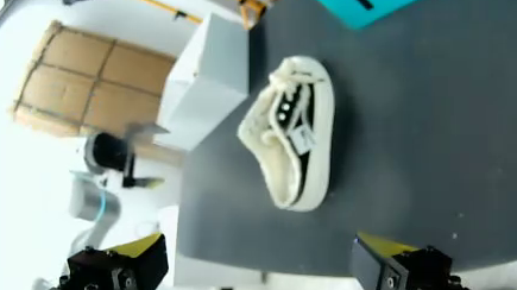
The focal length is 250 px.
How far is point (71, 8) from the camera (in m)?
1.462
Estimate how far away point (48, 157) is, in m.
1.177
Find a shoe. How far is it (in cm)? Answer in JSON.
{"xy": [285, 128], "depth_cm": 33.2}
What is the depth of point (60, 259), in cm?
104.3
